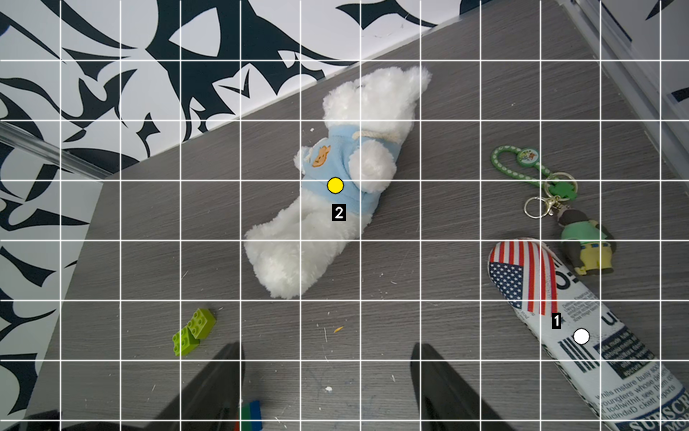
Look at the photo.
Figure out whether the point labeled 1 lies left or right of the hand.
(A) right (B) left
A
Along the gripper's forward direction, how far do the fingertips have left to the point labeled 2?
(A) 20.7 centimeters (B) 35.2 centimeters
A
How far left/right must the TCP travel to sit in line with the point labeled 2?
0.2 centimeters to the right.
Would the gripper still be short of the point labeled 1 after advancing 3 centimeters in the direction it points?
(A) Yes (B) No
A
